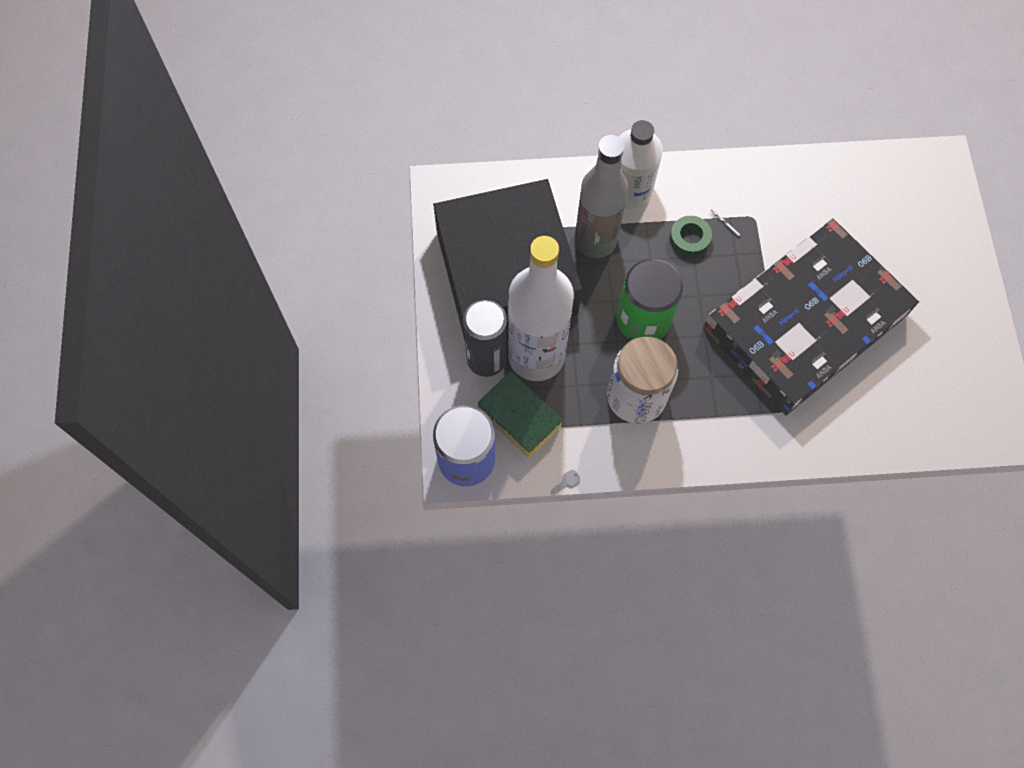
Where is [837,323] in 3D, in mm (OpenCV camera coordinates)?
(425, -79, 1385)

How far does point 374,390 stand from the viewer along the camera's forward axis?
2.116m

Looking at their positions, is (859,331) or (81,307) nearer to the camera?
(81,307)

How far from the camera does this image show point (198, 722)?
6.206 ft

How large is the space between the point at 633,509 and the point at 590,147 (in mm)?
811

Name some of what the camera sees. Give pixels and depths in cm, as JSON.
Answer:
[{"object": "bottle", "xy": [640, 162], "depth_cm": 139.7}]

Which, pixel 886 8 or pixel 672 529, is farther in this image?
pixel 886 8

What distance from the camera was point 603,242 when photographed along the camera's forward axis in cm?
142.7

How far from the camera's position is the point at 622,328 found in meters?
1.414

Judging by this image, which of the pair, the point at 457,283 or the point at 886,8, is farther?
the point at 886,8

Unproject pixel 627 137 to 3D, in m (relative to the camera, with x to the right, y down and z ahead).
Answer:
(0.152, -0.324, 1.395)

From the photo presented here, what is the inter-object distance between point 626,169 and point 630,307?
20.0cm

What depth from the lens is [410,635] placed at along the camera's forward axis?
194.8cm

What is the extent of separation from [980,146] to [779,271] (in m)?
1.195

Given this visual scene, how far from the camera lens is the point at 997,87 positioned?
2382 millimetres

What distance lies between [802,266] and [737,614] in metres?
0.804

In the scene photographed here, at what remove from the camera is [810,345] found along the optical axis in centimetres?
137.4

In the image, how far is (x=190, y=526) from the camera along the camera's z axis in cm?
132.3
